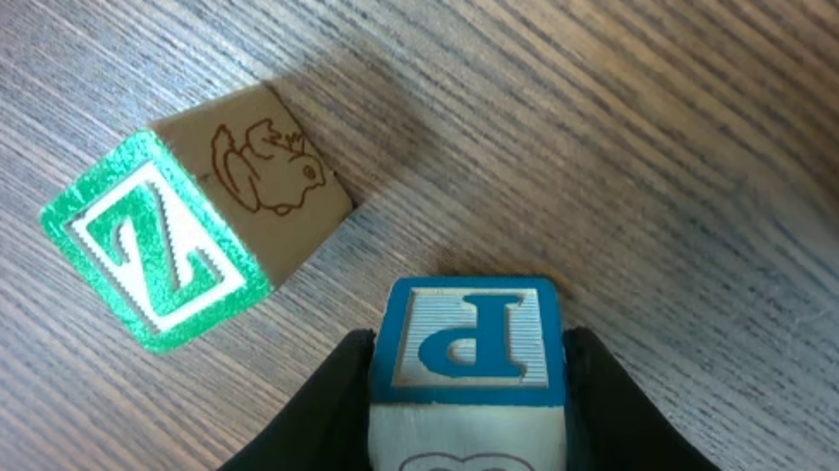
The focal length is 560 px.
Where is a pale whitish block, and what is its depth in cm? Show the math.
Location: (475, 418)
Endpoints: (372, 374), (563, 374)
Apparent size = 563 - 372 = 191 px
True size: about 2.7 cm
Distance = focal length * true size / apparent size = 560 * 2.7 / 191 = 7.9 cm
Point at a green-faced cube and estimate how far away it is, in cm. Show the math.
Location: (200, 214)
Endpoints: (135, 132), (265, 294)
Apparent size = sqrt((265 - 135)^2 + (294 - 132)^2) = 208 px
True size: about 2.9 cm
Distance = focal length * true size / apparent size = 560 * 2.9 / 208 = 7.8 cm
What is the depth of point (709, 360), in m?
0.105
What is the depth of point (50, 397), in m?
0.150
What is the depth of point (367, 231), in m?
0.110
